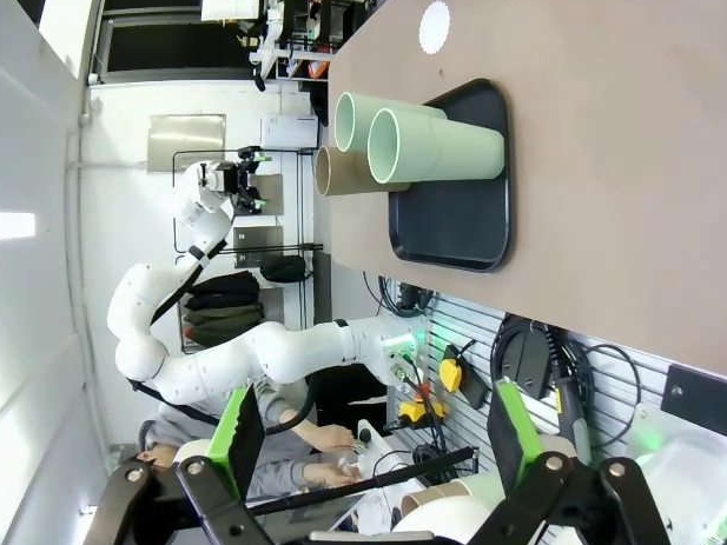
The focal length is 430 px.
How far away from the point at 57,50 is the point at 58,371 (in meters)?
3.152

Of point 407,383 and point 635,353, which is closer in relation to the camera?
point 635,353

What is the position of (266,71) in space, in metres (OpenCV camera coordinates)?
(-0.818, -1.716, 3.313)

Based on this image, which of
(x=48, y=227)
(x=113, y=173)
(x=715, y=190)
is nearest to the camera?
(x=715, y=190)

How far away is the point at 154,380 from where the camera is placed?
90.8 cm

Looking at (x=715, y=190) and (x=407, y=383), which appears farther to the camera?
(x=407, y=383)

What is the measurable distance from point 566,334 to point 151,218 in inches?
164.93

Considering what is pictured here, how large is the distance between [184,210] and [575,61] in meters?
0.859

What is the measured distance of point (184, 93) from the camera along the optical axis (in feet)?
12.778

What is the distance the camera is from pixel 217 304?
390.4 centimetres

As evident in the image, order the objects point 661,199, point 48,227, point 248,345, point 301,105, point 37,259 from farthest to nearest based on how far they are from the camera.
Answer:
point 301,105 → point 48,227 → point 37,259 → point 248,345 → point 661,199

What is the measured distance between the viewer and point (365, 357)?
3.372ft

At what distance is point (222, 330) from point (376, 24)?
11.713 ft

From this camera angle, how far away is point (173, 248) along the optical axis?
404.6 centimetres

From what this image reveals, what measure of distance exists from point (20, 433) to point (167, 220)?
251.2cm

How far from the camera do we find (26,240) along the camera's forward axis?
262.0 centimetres

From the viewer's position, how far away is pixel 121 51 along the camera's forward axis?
12.372 ft

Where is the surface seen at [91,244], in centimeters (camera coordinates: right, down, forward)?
(-277.6, -30.2, 376.4)

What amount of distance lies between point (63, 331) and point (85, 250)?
90.2 cm

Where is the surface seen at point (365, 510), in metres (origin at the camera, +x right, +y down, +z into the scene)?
(0.008, 0.771, 1.245)

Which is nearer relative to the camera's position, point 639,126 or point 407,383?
point 639,126

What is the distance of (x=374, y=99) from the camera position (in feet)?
1.895

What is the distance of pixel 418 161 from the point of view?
46.0cm
